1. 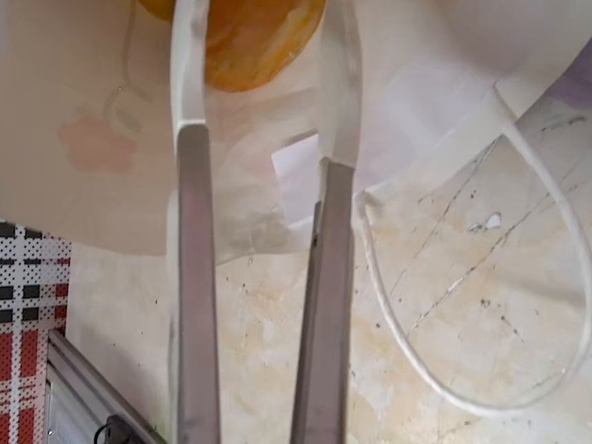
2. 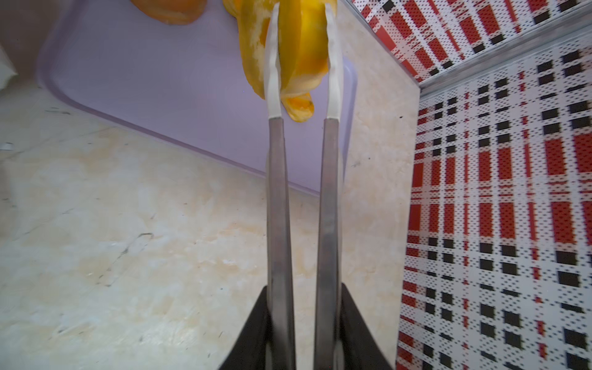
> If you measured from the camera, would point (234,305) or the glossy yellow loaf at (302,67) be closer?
The glossy yellow loaf at (302,67)
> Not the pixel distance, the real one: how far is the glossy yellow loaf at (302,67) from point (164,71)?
213 mm
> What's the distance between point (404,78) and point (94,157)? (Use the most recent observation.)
636 mm
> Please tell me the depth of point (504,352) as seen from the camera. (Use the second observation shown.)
364 mm
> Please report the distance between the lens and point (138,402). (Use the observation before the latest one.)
439 mm
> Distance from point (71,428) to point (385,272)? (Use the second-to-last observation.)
495 mm
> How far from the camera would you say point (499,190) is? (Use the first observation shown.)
225 mm
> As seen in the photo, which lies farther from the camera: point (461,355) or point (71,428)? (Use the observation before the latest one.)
Point (71,428)
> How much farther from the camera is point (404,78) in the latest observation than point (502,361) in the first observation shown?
332 mm
